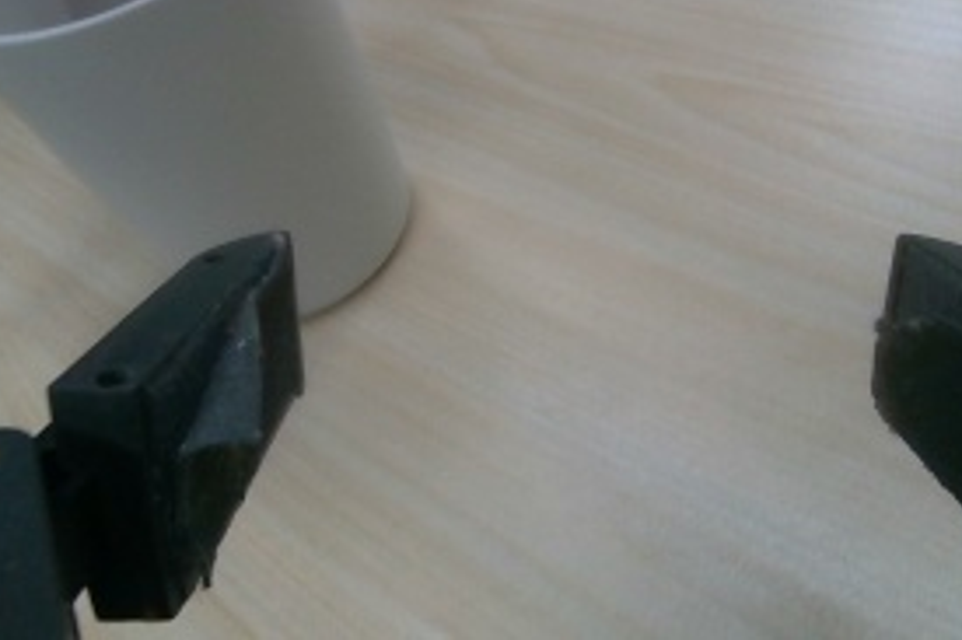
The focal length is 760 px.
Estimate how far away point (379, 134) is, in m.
0.198
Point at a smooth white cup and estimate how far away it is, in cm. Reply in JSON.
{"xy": [190, 89], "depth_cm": 14.4}
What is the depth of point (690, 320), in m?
0.179
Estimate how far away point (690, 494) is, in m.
0.153
